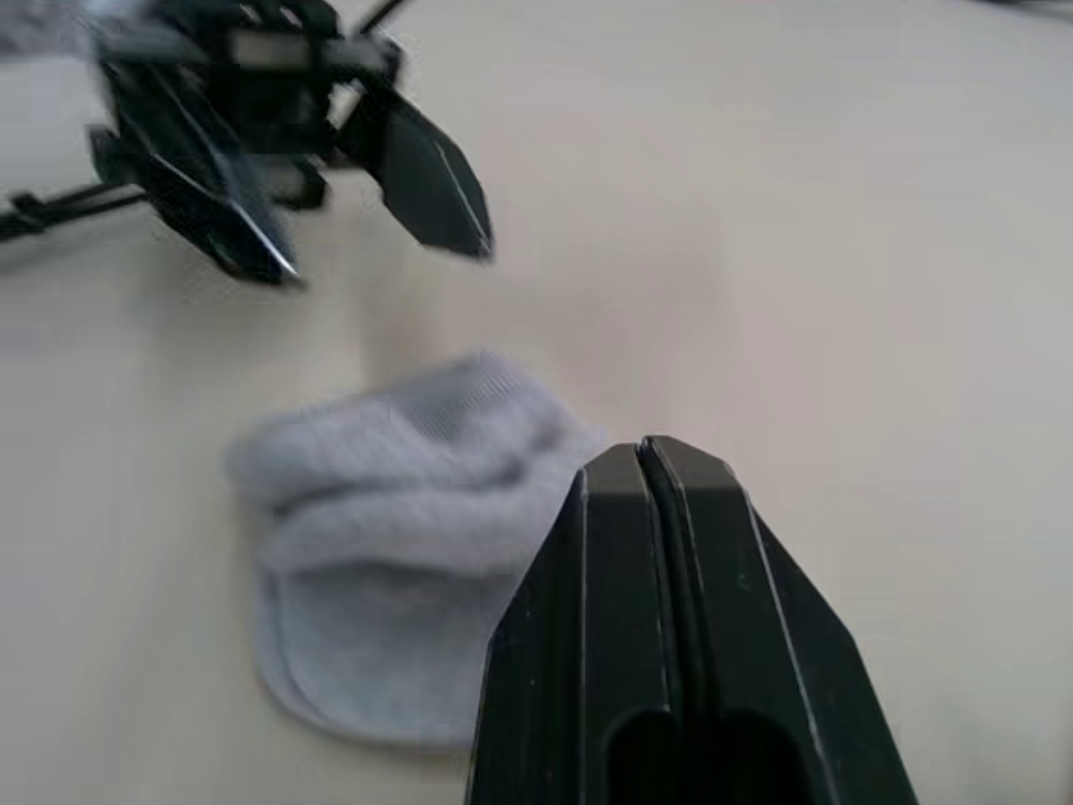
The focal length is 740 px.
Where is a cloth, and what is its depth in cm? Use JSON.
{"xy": [406, 501], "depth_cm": 17.5}
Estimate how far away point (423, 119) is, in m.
0.204
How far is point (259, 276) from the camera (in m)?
0.163
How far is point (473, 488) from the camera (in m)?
0.181
